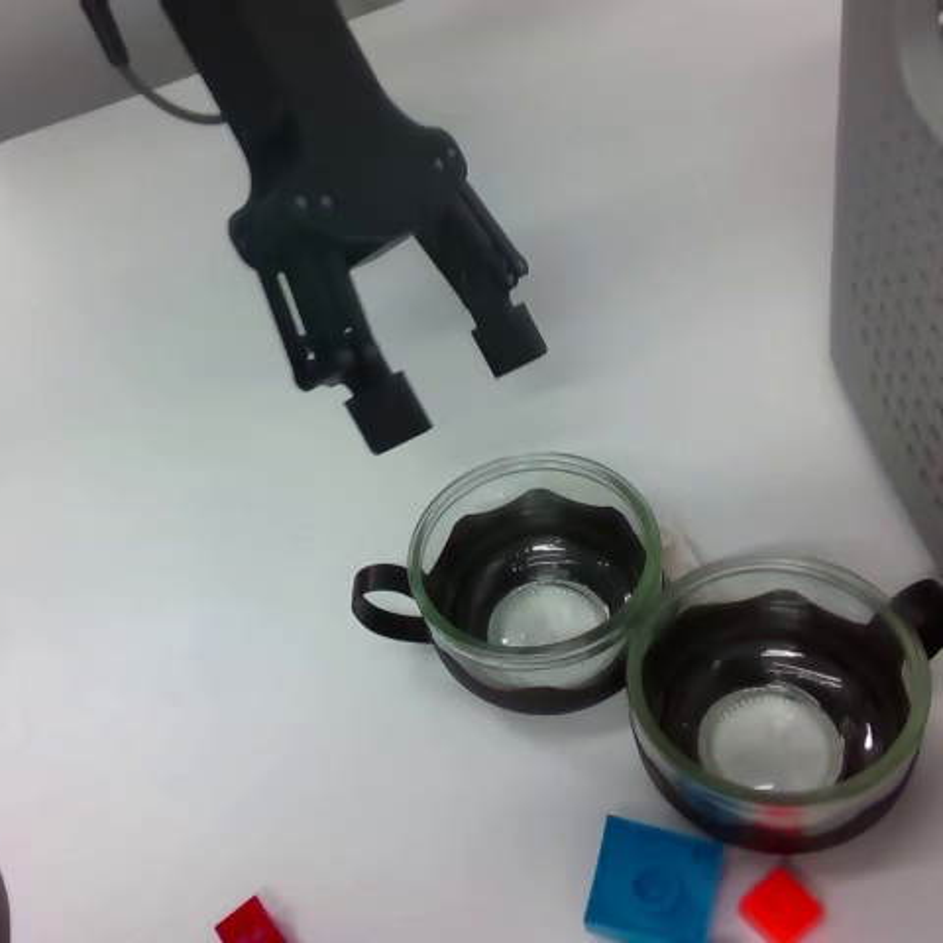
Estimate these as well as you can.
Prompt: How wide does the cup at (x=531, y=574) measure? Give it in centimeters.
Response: About 7.7 cm.

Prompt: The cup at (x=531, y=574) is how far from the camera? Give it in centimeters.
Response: The cup at (x=531, y=574) sits about 40.2 cm away.

